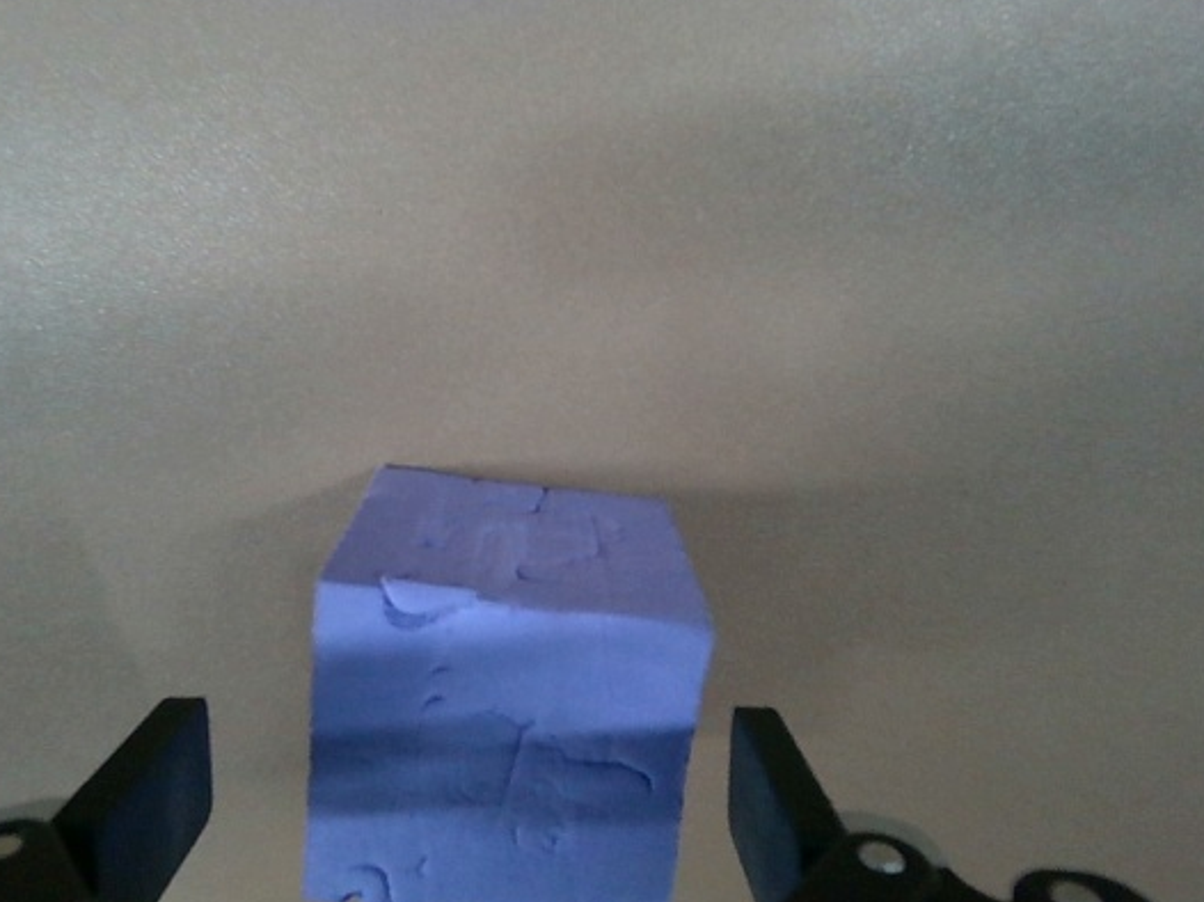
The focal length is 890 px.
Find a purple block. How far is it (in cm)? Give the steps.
Position in the image: (500, 738)
Edge pixels: (312, 680), (694, 725)
Apparent size = √((694 − 312)² + (725 − 680)²) = 385 px
True size ≈ 5.9 cm
Depth = focal length × true size ÷ apparent size = 890 × 5.9 ÷ 385 = 13.6 cm
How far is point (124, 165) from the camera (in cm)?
17.7
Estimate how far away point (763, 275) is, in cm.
17.8
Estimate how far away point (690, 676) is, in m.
0.14
